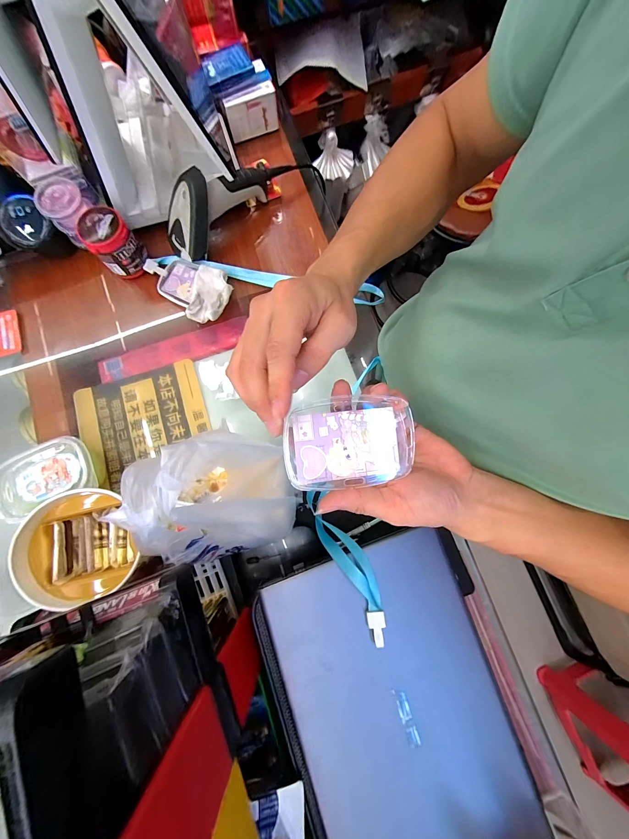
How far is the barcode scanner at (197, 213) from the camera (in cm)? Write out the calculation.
Edges: (174, 252), (266, 165)
Physical span: about 19.8 cm
Span in the image = sqrt((266 - 174)^2 + (252 - 165)^2) = 127 px
Focal length: about 300 px
Distance from the camera = focal length * physical span / span in the image = 300 * 19.8 / 127 = 46.8 cm
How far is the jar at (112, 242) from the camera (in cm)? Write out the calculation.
Edges: (86, 209), (139, 276)
Physical span: about 13.2 cm
Span in the image = sqrt((139 - 86)^2 + (276 - 209)^2) = 85 px
Distance from the camera = focal length * physical span / span in the image = 300 * 13.2 / 85 = 46.6 cm
